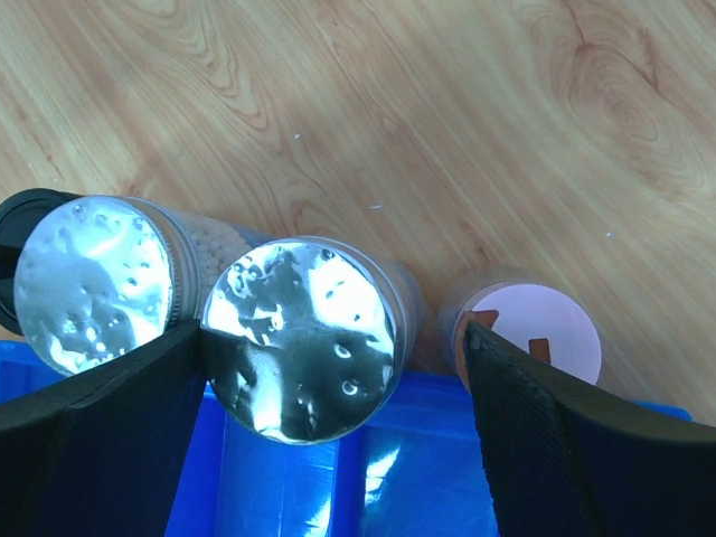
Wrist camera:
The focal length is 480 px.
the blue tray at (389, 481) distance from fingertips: 161 mm
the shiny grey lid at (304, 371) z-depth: 127 mm
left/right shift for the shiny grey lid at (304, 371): left: 6 mm
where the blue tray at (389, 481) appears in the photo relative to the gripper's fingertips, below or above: below
